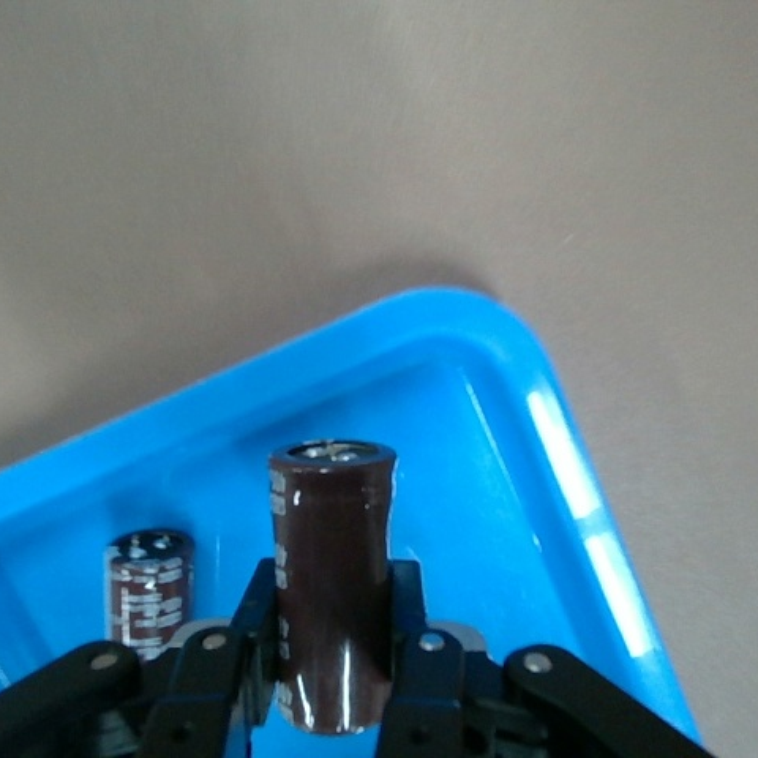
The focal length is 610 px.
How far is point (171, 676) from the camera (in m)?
0.11
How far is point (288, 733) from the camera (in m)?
0.23
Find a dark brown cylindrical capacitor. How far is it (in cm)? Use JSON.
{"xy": [330, 498], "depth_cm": 12.9}
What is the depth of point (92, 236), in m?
0.21
